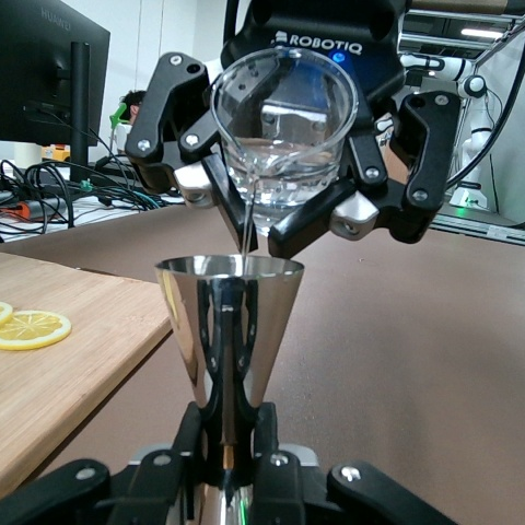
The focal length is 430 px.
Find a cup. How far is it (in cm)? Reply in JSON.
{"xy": [283, 103], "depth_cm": 18.7}
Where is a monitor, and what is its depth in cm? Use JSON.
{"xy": [24, 60], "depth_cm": 87.5}
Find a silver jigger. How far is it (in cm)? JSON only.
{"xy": [228, 308], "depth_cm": 10.6}
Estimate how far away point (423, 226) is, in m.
0.196
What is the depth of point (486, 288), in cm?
71.7
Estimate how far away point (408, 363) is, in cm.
39.4
